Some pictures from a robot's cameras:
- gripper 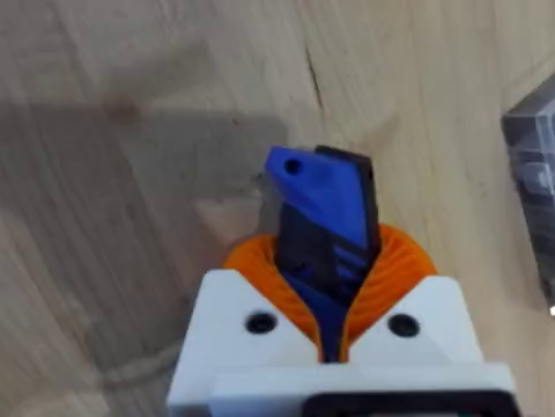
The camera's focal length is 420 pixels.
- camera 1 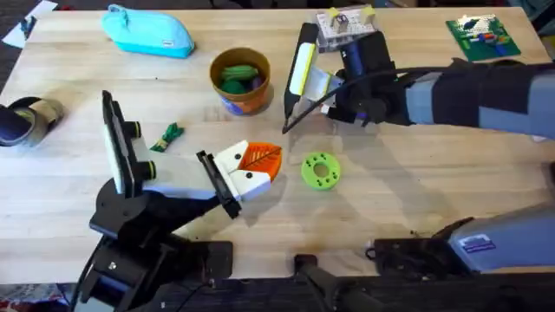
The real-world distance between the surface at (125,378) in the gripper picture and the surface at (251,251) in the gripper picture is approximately seven centimetres.
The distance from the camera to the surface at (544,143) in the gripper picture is twenty-four centimetres.
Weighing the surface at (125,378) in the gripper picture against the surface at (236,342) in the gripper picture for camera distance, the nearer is the surface at (236,342) in the gripper picture.
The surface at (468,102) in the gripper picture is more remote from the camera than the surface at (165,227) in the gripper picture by seven centimetres.
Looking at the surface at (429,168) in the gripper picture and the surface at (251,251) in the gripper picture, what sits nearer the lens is the surface at (251,251) in the gripper picture.
